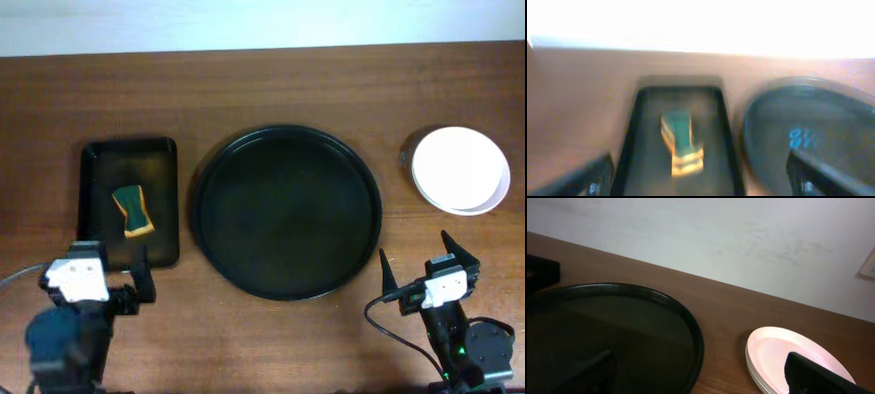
the sponge located at 682,142 lateral displacement:
32 mm left
the sponge located at 682,142 distance along gripper axis:
165 mm
